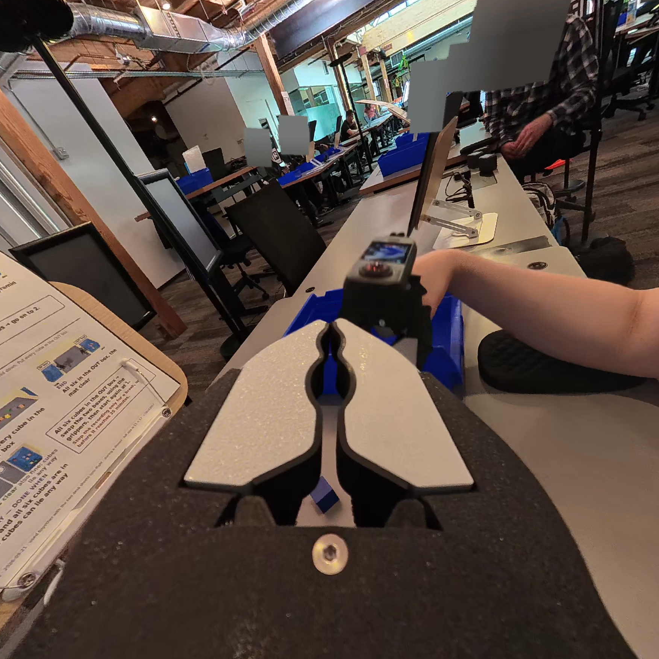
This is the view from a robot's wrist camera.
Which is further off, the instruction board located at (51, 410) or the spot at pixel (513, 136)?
spot at pixel (513, 136)

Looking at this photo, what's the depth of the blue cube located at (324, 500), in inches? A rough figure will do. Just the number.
14

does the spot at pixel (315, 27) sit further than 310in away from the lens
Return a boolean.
False

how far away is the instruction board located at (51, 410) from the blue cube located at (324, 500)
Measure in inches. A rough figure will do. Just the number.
13

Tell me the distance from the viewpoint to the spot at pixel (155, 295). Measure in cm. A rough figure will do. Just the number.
291

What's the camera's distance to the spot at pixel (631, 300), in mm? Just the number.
330

